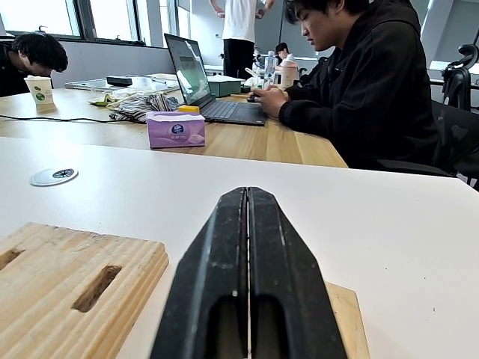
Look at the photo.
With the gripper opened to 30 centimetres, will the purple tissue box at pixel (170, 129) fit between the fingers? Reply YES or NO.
YES
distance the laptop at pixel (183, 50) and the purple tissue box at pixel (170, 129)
44.8 centimetres
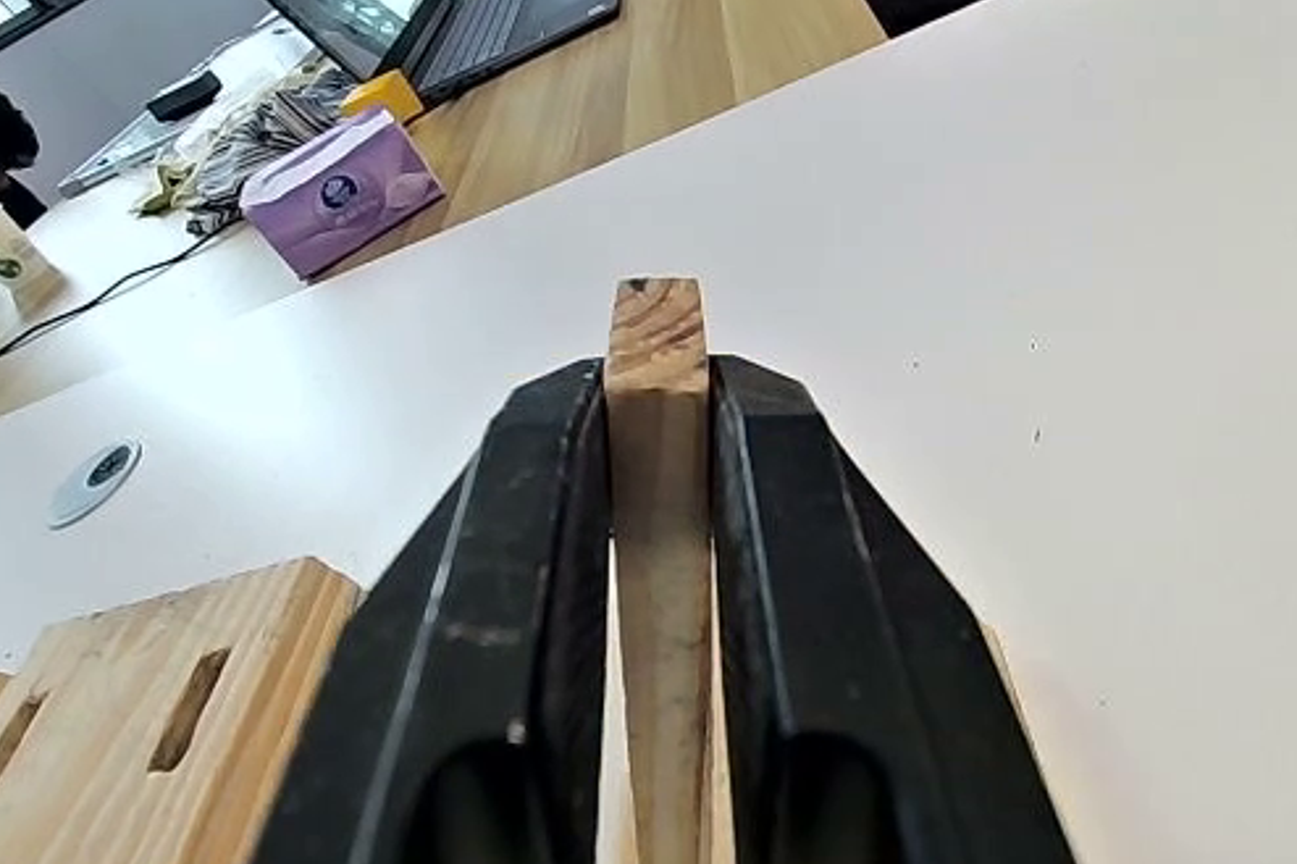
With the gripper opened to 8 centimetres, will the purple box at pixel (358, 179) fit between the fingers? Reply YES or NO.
NO
